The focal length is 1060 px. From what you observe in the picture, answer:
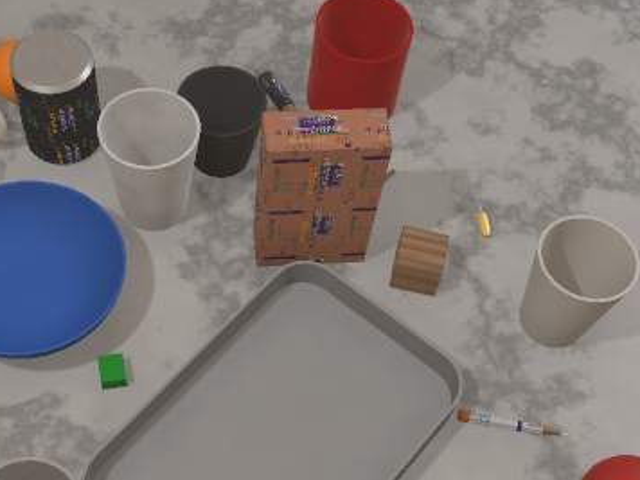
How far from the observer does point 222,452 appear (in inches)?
33.95

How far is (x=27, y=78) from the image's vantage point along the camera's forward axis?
3.022ft

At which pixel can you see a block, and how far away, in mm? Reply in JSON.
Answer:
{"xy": [112, 371], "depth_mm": 880}

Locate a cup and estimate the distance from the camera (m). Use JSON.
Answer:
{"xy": [225, 112], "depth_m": 1.030}

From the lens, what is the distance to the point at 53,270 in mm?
940

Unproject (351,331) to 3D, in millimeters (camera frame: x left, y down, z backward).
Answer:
(-28, 82, -937)

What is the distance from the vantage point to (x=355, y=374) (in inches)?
35.99

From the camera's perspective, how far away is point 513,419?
90.3 cm

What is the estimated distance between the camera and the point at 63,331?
0.903 metres

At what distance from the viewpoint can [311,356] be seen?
3.017 ft

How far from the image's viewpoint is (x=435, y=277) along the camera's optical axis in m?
0.942
